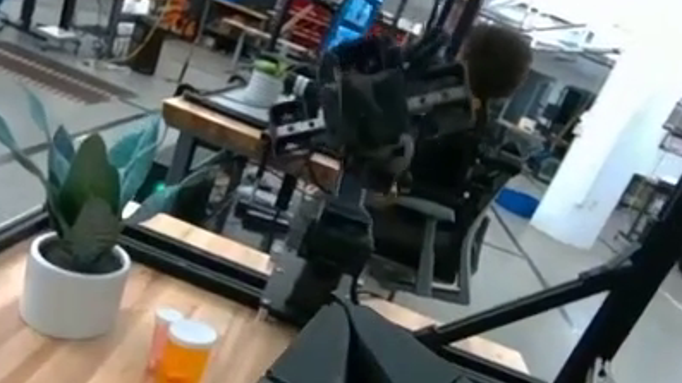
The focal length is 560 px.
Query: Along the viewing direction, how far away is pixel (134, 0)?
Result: 489.7 centimetres
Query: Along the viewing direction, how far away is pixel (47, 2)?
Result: 511.2 centimetres
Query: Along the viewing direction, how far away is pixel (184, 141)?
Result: 190.9 centimetres
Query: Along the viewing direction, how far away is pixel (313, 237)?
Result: 71.3 centimetres
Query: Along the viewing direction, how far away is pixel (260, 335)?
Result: 68.2 centimetres
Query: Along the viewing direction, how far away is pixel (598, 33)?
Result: 481.6 centimetres
